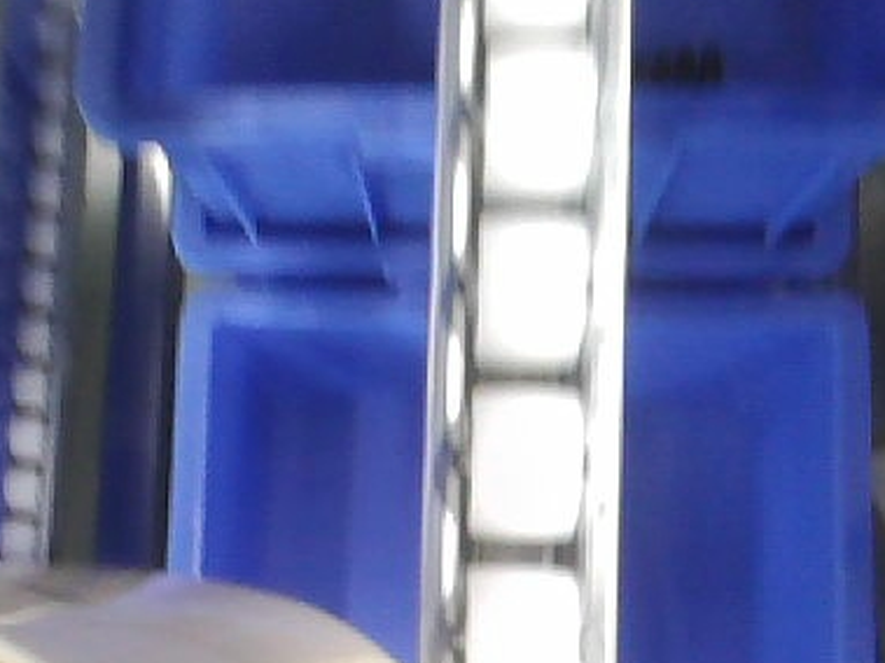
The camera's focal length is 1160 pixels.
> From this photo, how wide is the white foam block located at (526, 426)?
2.2 centimetres
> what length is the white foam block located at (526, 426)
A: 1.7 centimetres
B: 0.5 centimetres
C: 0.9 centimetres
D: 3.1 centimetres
D
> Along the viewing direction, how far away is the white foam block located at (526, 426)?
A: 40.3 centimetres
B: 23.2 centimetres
B
